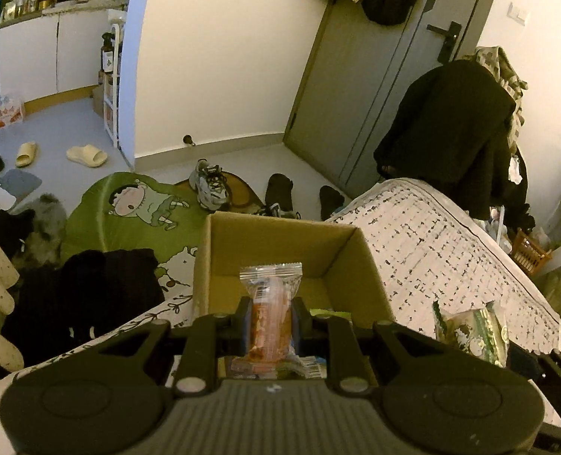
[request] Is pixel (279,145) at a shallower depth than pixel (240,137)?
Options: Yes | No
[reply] No
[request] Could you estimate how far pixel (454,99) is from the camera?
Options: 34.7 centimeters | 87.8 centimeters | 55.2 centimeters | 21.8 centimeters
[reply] 55.2 centimeters
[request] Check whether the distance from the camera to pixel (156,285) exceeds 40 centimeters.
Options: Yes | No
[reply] Yes
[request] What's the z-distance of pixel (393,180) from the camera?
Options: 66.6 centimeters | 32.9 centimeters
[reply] 66.6 centimeters
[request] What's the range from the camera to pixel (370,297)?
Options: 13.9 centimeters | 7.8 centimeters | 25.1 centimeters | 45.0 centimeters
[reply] 25.1 centimeters
